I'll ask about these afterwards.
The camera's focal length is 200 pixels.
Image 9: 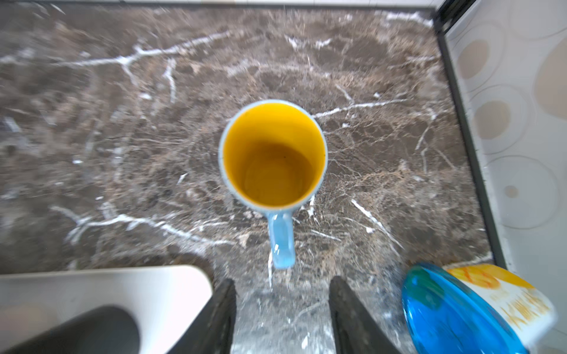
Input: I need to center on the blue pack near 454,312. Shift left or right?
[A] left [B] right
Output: B
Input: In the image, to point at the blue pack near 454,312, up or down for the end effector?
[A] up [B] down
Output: B
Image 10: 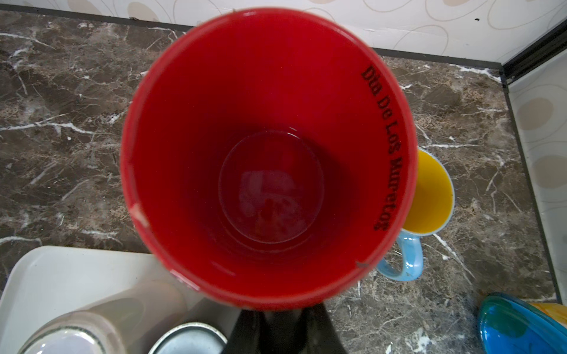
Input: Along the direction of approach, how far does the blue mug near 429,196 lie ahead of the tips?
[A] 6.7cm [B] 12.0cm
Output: B
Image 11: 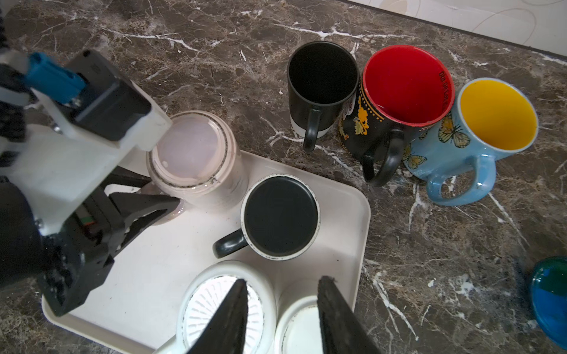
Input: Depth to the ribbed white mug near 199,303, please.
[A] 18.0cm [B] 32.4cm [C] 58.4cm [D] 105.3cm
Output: A
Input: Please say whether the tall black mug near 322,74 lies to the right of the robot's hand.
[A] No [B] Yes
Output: B
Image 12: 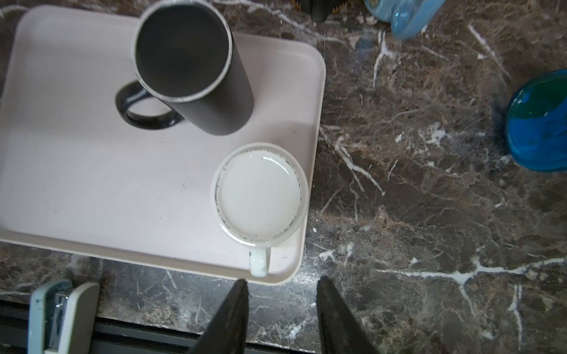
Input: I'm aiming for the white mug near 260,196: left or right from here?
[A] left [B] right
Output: A
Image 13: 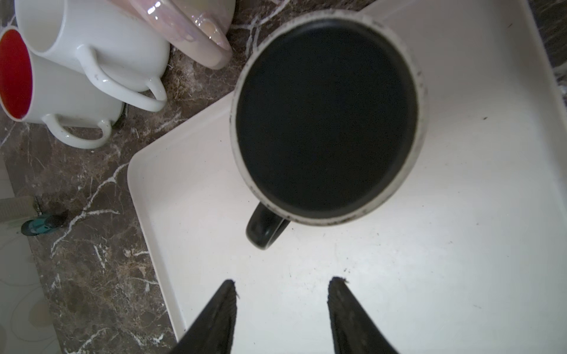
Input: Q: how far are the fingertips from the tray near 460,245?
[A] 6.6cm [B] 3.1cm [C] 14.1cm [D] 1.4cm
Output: C
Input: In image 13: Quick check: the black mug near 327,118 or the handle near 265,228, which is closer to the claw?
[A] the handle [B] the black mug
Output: A
